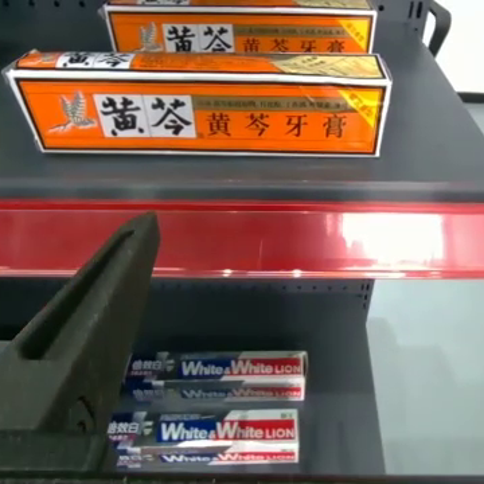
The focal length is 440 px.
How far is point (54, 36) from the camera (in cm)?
36.4
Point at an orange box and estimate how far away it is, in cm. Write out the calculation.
Location: (109, 101)
Opposite edges: (19, 101), (387, 105)
Size in the image = √((387 − 19)² + (105 − 101)²) = 368 px
True size ≈ 19.4 cm
Distance = focal length × true size ÷ size in the image = 440 × 19.4 ÷ 368 = 23.2 cm
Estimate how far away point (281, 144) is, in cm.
24.8
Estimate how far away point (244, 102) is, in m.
0.231
